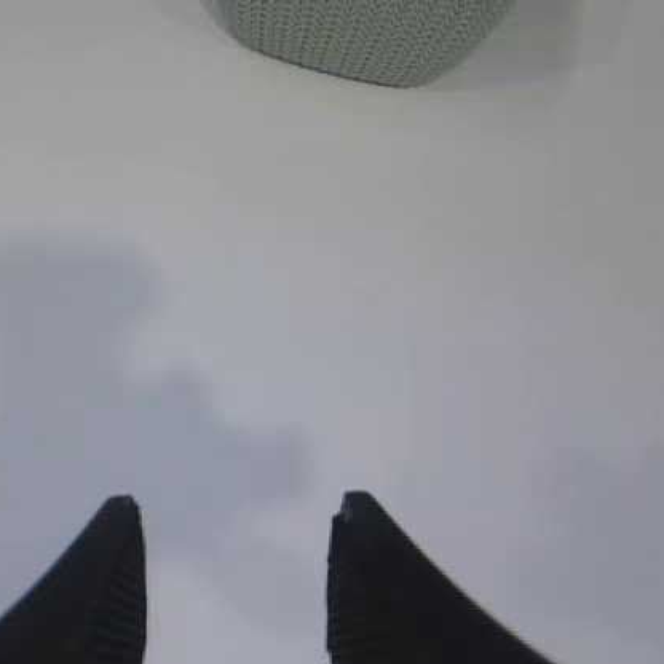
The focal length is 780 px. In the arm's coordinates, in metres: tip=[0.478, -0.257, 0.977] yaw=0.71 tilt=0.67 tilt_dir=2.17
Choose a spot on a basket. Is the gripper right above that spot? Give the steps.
Basket: at (366, 32)
Going straight down, the gripper lands at: (179, 534)
Offset right in the image ≈ 0.079 m
Offset up in the image ≈ 0.217 m
Image right, in the arm's axes = (cos(yaw), sin(yaw)) = (cos(0.71), sin(0.71)) = (0.758, 0.652)
Image up, in the arm's axes = (-sin(yaw), cos(yaw)) = (-0.652, 0.758)
Move = offset right × image right + offset up × image up = 0.079 × (0.758, 0.652) + 0.217 × (-0.652, 0.758) = (-0.082, 0.216) m
Goal = tip + move = (0.478, -0.257) + (-0.082, 0.216) = (0.396, -0.041) m
Distance to move = √((-0.082)² + 0.216²) = 0.231 m
Lined up (within 0.02 m)? 0.231 ≥ 0.02, so no
